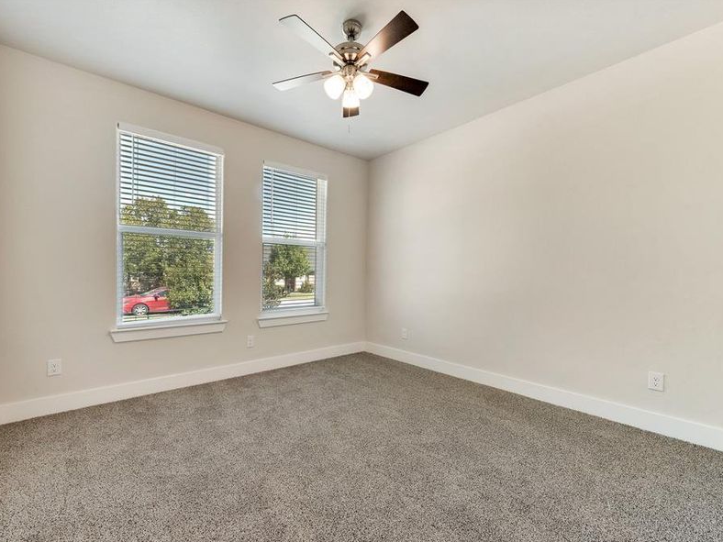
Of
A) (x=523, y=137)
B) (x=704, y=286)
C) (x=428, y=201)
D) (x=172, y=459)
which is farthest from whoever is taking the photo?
(x=428, y=201)

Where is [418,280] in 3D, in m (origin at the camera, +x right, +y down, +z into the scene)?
(0.64, 0.10, 3.93)

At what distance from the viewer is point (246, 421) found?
2.38m

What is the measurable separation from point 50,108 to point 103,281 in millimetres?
1278

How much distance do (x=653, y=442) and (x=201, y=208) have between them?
382cm

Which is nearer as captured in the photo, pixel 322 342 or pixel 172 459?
pixel 172 459

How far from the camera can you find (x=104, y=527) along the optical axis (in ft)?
4.47

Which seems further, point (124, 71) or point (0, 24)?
point (124, 71)

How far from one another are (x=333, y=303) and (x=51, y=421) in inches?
107

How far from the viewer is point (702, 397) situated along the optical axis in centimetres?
223

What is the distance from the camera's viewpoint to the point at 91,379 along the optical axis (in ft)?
8.39

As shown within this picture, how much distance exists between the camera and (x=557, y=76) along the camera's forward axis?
2673mm

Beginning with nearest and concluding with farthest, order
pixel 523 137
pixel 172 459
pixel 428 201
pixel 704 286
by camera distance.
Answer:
pixel 172 459 < pixel 704 286 < pixel 523 137 < pixel 428 201

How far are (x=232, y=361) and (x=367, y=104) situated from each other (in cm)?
273

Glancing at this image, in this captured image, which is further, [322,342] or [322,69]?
[322,342]

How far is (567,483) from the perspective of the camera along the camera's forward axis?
1.78m

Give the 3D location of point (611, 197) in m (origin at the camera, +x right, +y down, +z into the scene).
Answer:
(1.82, -0.54, 2.59)

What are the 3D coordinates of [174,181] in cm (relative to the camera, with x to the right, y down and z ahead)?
(-165, -79, 296)

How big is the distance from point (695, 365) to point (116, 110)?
4.48 metres

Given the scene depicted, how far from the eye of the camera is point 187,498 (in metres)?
1.56

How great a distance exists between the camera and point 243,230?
3381 mm

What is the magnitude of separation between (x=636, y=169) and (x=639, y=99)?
472mm

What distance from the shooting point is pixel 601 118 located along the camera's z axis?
262 cm
